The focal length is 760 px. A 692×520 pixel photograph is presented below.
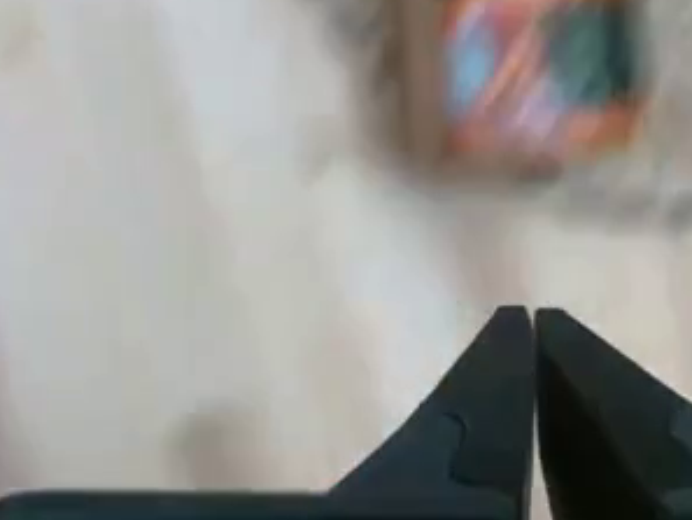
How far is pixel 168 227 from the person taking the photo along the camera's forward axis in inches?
12.30

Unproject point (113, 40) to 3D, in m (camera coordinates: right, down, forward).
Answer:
(-0.089, -0.085, 0.302)

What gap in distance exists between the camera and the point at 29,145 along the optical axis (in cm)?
30.0

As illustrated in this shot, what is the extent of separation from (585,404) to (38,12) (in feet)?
0.927

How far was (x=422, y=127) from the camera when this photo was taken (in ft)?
0.951

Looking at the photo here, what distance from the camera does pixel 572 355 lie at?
87mm

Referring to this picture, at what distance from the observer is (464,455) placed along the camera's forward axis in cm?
6.5

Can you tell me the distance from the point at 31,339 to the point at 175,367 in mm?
53

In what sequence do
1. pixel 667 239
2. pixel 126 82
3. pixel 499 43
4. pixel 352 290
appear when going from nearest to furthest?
pixel 499 43 → pixel 126 82 → pixel 352 290 → pixel 667 239

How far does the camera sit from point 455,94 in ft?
0.924

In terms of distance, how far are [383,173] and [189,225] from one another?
0.082 metres

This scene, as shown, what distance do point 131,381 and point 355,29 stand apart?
0.548ft

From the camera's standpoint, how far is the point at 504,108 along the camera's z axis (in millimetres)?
274

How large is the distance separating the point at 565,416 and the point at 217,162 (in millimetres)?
248

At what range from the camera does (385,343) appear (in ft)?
1.097

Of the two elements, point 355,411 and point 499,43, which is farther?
point 355,411

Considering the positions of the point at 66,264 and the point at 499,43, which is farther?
the point at 66,264

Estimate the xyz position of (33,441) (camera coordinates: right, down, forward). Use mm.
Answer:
(-116, 68, 310)

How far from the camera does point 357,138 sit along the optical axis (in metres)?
0.323

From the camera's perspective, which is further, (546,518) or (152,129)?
(546,518)

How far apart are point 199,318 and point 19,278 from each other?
0.218ft

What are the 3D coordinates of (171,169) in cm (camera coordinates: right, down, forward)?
(-6.8, -3.6, 31.0)

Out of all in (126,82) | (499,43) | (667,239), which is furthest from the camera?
(667,239)
